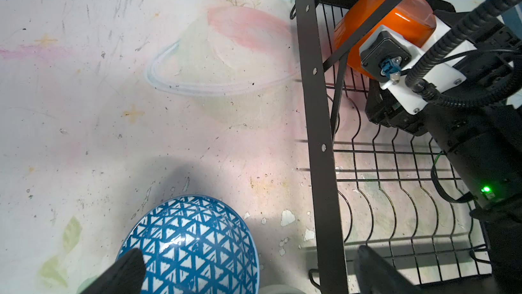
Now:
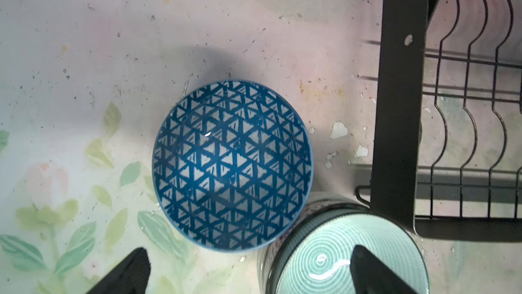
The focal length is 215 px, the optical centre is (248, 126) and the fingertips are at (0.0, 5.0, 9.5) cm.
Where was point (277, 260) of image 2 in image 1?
out of view
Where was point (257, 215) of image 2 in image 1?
out of view
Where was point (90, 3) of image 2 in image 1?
[62, 127]
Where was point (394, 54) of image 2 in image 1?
[317, 156]
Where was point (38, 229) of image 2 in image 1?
out of view
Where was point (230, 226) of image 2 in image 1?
out of view
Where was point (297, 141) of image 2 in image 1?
[245, 244]
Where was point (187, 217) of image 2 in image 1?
out of view
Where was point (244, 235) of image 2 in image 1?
out of view
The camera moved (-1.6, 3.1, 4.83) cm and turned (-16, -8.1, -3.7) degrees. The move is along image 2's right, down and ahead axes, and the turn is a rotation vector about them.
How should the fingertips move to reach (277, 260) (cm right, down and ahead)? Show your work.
Match in image 1: out of view, so can't triangulate
Estimated depth: about 14.8 cm
Right of the camera: about 2.0 cm
Down from the camera: about 8.5 cm
Offset = (right, down, depth) - fingertips = (2.0, 8.5, 14.8) - (0.0, 5.0, 9.5) = (2.0, 3.5, 5.3) cm
If I closed now, would that point be between the fingertips? no
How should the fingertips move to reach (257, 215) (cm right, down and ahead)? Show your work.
Match in image 1: out of view, so can't triangulate
Estimated depth: about 17.8 cm
Right of the camera: about 0.8 cm
Down from the camera: about 6.8 cm
Offset = (right, down, depth) - fingertips = (0.8, 6.8, 17.8) - (0.0, 5.0, 9.5) = (0.8, 1.8, 8.3) cm
If I closed now, would that point be between the fingertips? no
